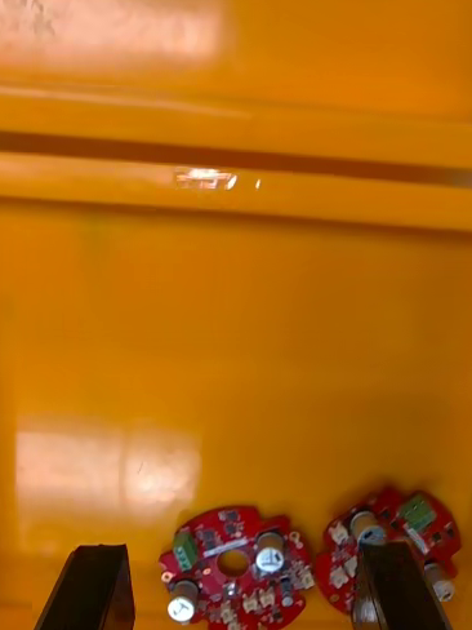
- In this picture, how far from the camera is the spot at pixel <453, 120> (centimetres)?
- Around 23.2 centimeters.
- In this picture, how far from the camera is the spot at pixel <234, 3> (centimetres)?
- Around 22.0 centimeters.
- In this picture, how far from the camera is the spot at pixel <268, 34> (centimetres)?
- Around 22.4 centimeters.
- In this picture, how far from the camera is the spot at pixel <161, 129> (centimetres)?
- Around 17.4 centimeters.
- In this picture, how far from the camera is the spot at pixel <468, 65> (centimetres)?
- Around 22.5 centimeters.
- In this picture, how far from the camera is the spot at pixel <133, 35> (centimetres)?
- Around 22.5 centimeters.
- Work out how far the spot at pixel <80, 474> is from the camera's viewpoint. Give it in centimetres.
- Around 29.6 centimeters.
